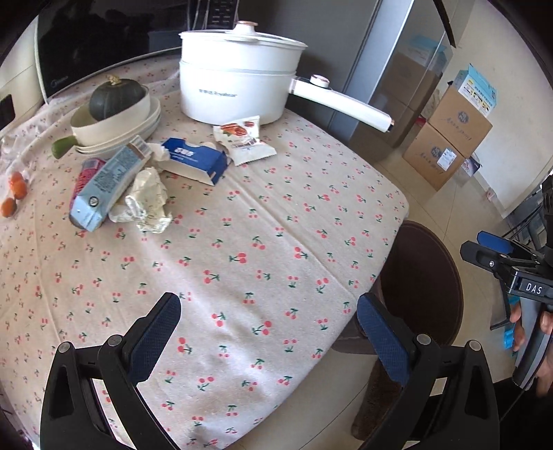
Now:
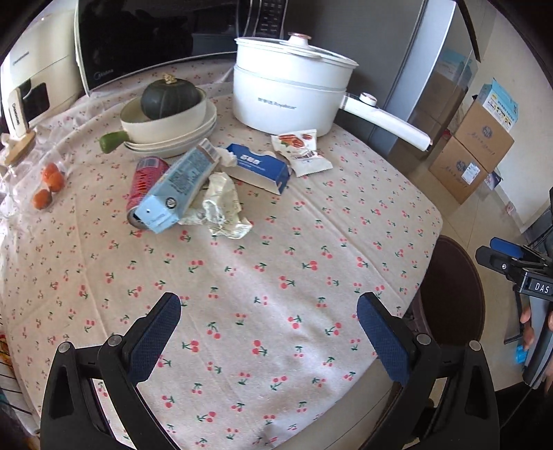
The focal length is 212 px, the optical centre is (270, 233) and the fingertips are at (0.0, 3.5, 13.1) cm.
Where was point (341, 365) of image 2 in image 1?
[272, 368]
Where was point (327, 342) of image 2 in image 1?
[255, 342]
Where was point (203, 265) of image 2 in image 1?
[134, 261]
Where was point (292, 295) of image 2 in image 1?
[217, 290]
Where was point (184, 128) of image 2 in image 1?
[125, 128]
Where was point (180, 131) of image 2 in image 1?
[121, 130]
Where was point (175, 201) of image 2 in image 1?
[97, 199]
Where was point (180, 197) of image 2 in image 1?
[104, 195]
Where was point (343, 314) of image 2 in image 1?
[274, 311]
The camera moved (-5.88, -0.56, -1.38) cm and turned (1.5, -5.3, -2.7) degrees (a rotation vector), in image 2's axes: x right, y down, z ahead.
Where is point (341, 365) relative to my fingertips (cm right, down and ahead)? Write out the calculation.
Same point in image 1: (272, 368)
Lens distortion: too large to triangulate
Depth ≈ 17.3 cm
Right of the camera ≈ 7.1 cm
Down from the camera ≈ 13.1 cm
Offset = (right, down, depth) - fingertips = (7.1, 13.1, 17.3) - (0.0, 3.5, 13.1) = (7.1, 9.6, 4.2) cm
Between the fingers? no
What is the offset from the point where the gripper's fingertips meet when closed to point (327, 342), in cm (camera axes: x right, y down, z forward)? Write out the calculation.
Same point in image 1: (255, 342)
Lens distortion: too large to triangulate
Depth ≈ 18.6 cm
Right of the camera ≈ 5.7 cm
Down from the camera ≈ 10.8 cm
Offset = (right, down, depth) - fingertips = (5.7, 10.8, 18.6) - (0.0, 3.5, 13.1) = (5.7, 7.3, 5.5) cm
Between the fingers? no
